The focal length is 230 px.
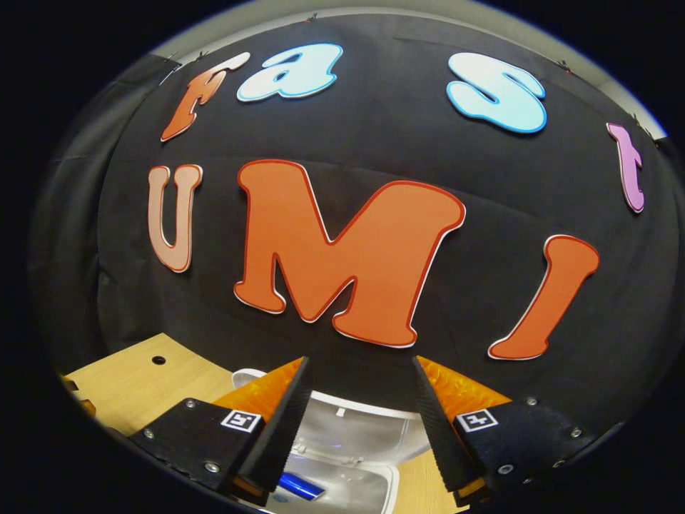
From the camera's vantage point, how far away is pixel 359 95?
252 mm

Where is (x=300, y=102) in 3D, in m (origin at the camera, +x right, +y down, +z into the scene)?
(-0.073, -0.275, 0.275)

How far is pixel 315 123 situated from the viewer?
280 mm

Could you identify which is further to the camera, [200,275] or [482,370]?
[200,275]

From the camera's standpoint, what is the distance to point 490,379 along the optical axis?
324mm

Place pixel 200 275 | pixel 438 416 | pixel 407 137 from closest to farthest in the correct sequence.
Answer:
pixel 438 416
pixel 407 137
pixel 200 275

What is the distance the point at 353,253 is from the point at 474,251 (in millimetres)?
167

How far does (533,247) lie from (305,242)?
1.105 ft

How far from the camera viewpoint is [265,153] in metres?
0.310

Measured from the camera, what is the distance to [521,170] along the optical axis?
0.721 feet

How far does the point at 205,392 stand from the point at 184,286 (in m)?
0.361

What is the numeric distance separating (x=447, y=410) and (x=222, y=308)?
0.487 m

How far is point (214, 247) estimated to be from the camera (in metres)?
0.389

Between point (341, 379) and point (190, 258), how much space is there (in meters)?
0.438

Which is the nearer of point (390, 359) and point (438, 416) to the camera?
point (438, 416)

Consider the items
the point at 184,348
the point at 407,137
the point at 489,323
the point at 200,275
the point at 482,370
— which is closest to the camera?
the point at 407,137

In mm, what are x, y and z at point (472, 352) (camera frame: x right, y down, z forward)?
(222, 188, 317)

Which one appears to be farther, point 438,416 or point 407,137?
point 407,137

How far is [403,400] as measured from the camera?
1.301 feet

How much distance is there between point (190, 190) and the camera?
367 mm

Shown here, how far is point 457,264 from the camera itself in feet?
0.928

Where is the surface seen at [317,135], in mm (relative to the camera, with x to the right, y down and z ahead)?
(-40, -198, 284)

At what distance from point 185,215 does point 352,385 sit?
540mm
